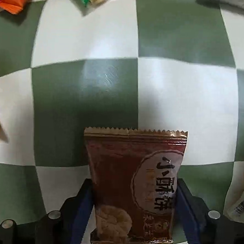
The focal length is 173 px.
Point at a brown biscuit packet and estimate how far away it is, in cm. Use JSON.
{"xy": [135, 187], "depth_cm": 9.8}
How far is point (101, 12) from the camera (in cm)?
12.0
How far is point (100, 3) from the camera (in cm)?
11.9
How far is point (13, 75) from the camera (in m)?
0.120
